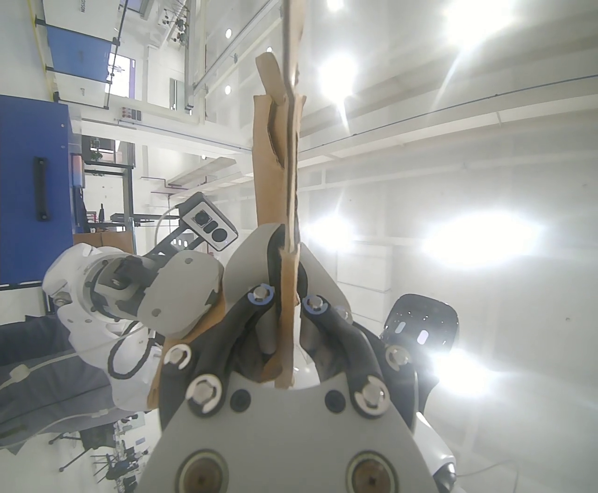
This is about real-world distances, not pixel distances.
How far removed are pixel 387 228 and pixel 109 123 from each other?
6.50 meters

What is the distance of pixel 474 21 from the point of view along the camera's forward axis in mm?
2714

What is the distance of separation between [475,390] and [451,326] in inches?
188.22

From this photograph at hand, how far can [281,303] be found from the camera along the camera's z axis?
0.325 feet

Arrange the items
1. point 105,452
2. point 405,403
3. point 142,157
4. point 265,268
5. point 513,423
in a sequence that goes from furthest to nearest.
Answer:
point 142,157 > point 105,452 > point 513,423 > point 265,268 > point 405,403

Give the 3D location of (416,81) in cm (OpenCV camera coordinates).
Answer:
(222.3, -291.6, 378.7)

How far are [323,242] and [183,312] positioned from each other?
18.990 feet

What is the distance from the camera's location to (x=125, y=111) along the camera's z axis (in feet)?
15.98

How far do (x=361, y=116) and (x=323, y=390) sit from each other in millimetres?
5674

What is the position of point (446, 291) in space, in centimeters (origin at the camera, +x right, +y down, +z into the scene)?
(284.4, 82.5, 399.3)

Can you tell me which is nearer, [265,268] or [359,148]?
[265,268]

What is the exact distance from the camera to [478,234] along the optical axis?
3.69 metres

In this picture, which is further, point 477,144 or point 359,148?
point 359,148

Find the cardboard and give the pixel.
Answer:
[271, 164]

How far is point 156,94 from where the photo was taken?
5914 millimetres

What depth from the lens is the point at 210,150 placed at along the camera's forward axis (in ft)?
19.72

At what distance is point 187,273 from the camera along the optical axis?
15.6 cm

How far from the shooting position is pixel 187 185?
786.2 centimetres
